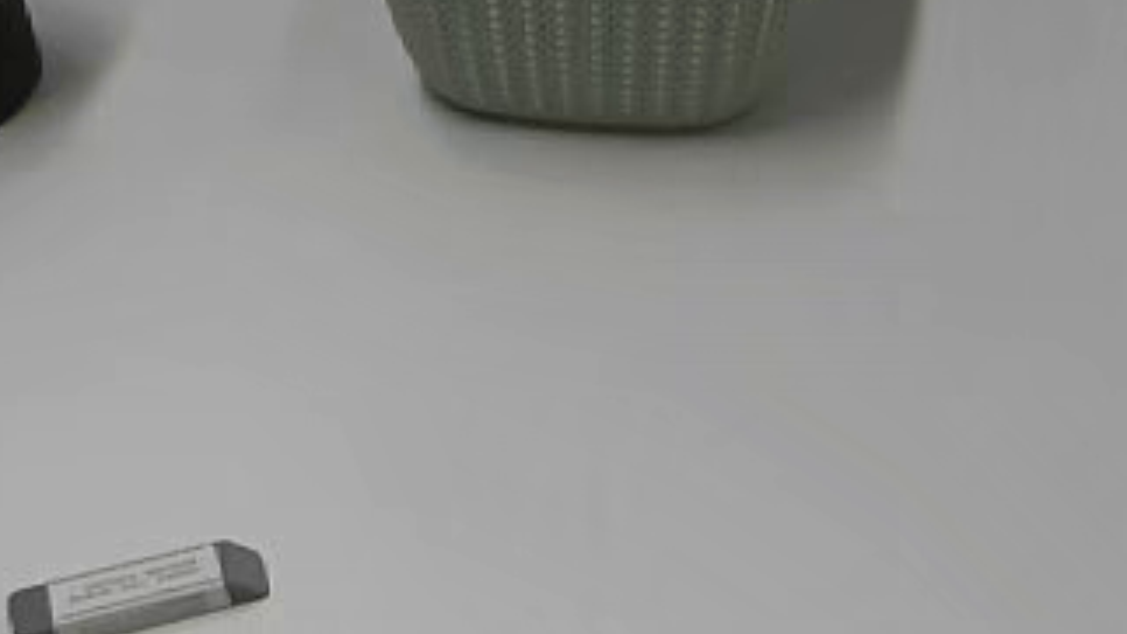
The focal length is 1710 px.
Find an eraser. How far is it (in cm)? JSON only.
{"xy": [183, 583], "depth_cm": 43.4}
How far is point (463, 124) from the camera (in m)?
0.560
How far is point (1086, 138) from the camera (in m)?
0.532
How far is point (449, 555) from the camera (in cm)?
44.7
